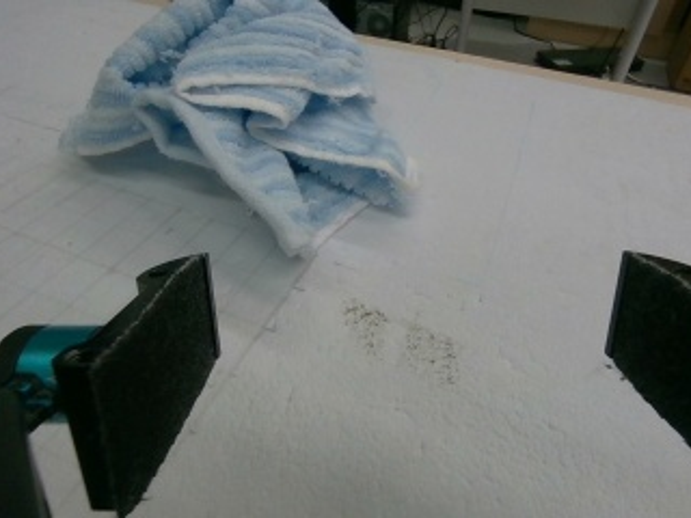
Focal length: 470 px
Please verify whether the lens is less than 370 millimeters from the spot at pixel (601, 290). Return a boolean.
Answer: true
what depth is the spot at pixel (102, 493) at
[millimetres]
Answer: 63 millimeters
Please determine how far apart the spot at pixel (493, 335) and the spot at pixel (679, 59) are. [millimetres]
Answer: 2255 millimeters
What's the additional depth of the spot at pixel (679, 59) compared with the spot at pixel (493, 335)? [millimetres]
Answer: 1648 millimeters
Is the spot at pixel (234, 156) more than 110 millimeters from where the picture was taken? Return a boolean.
Answer: true
Can you measure the spot at pixel (342, 67) to the spot at pixel (234, 156)? [millimetres]
Answer: 75 millimeters
The spot at pixel (407, 378) is less than 400 millimeters from camera, true? Return a boolean.
Answer: true
